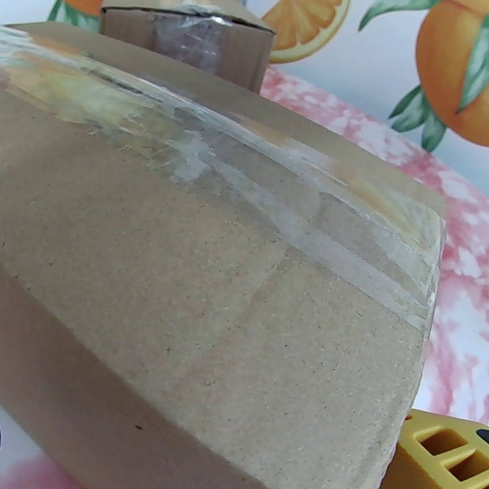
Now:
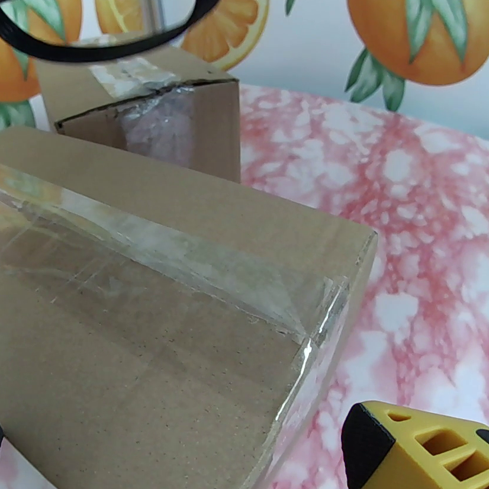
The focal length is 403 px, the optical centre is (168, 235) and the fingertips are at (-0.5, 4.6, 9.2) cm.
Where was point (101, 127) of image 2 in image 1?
[138, 25]
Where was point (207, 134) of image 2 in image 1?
[231, 70]
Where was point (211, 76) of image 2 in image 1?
[252, 21]
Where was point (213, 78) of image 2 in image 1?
[253, 22]
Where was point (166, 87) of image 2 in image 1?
[207, 14]
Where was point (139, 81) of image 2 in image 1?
[187, 2]
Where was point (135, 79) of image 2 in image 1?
out of view
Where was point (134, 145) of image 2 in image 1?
[161, 51]
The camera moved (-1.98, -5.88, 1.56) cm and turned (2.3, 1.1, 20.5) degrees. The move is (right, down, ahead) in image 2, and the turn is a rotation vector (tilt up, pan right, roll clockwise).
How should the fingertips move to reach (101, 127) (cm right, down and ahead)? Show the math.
Match in image 1: (138, 25)
Lens distortion: too large to triangulate
Estimated depth ≈ 24.6 cm
Right of the camera ≈ -4.2 cm
Down from the camera ≈ -6.8 cm
From the fingertips = (right, down, depth) - fingertips = (-4.2, -6.8, 24.6) - (-0.5, 4.6, 9.2) = (-3.7, -11.4, 15.4) cm
Would closing now pinch that exact spot? no
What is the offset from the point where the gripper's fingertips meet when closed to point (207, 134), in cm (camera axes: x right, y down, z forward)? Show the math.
Match in image 1: (231, 70)
Lens distortion: too large to triangulate
Estimated depth ≈ 27.9 cm
Right of the camera ≈ 2.8 cm
Down from the camera ≈ -7.2 cm
From the fingertips = (right, down, depth) - fingertips = (2.8, -7.2, 27.9) - (-0.5, 4.6, 9.2) = (3.3, -11.8, 18.7) cm
Would closing now pinch that exact spot? no
